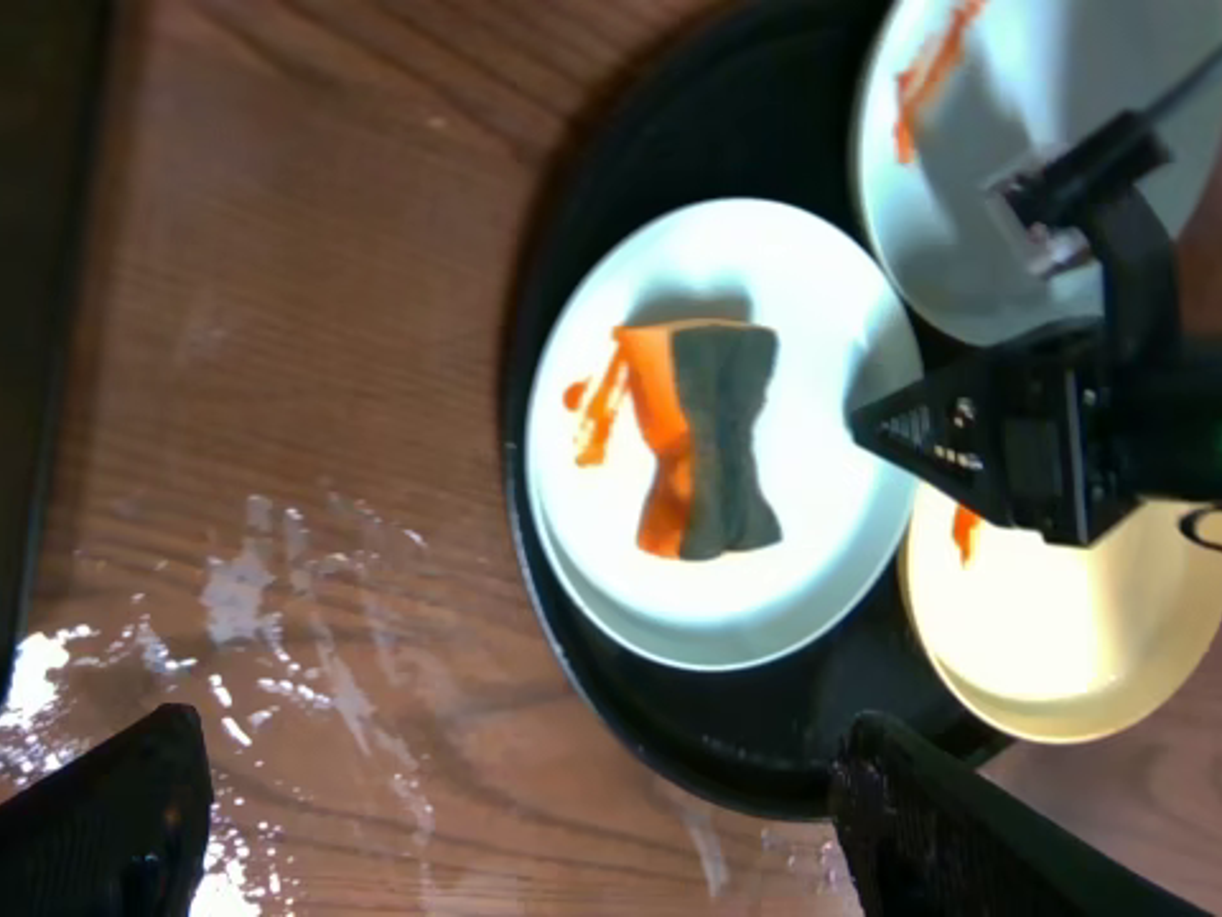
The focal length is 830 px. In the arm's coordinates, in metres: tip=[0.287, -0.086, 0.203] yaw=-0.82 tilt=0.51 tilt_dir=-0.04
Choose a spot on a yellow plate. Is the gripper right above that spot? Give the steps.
Yellow plate: at (1067, 632)
Going straight down, the gripper lands at: (296, 493)
Gap right in the picture: about 0.368 m
Gap up in the picture: about -0.082 m
Picture right, in the arm's axes = (cos(yaw), sin(yaw)) = (cos(-0.82), sin(-0.82)) = (0.682, -0.731)
Picture up, in the arm's axes = (-sin(yaw), cos(yaw)) = (0.731, 0.682)
Move = gap right * picture right + gap up * picture up = 0.368 * (0.682, -0.731) + (-0.082) * (0.731, 0.682) = (0.191, -0.325) m
Target = tip + move = (0.287, -0.086) + (0.191, -0.325) = (0.478, -0.411) m
Length of the move = sqrt(0.191^2 + (-0.325)^2) = 0.377 m
Lined up (within 0.02 m)? 0.377 >= 0.02, so no
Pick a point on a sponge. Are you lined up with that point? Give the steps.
Sponge: at (701, 360)
Going straight down, the gripper lands at: (296, 493)
Gap right in the picture: about 0.137 m
Gap up in the picture: about 0.049 m
Picture right, in the arm's axes = (cos(yaw), sin(yaw)) = (cos(-0.82), sin(-0.82)) = (0.682, -0.731)
Picture up, in the arm's axes = (-sin(yaw), cos(yaw)) = (0.731, 0.682)
Move = gap right * picture right + gap up * picture up = 0.137 * (0.682, -0.731) + 0.049 * (0.731, 0.682) = (0.129, -0.067) m
Target = tip + move = (0.287, -0.086) + (0.129, -0.067) = (0.416, -0.153) m
Length of the move = sqrt(0.129^2 + (-0.067)^2) = 0.145 m
Lined up (within 0.02 m)? 0.145 >= 0.02, so no
